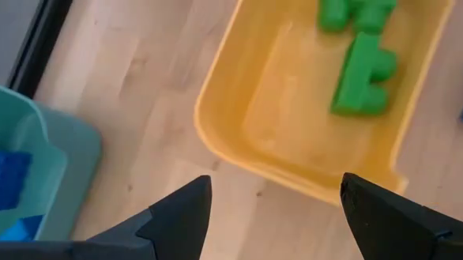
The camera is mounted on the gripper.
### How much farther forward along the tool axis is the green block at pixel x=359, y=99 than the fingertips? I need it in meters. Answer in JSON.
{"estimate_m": 0.110}

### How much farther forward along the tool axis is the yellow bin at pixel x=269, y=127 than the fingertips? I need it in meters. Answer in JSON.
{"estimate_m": 0.143}

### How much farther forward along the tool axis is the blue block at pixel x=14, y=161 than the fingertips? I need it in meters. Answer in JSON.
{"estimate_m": 0.160}

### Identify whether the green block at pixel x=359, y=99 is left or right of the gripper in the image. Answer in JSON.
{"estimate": "right"}

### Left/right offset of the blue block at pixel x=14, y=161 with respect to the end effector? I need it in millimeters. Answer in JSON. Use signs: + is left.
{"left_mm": 274}

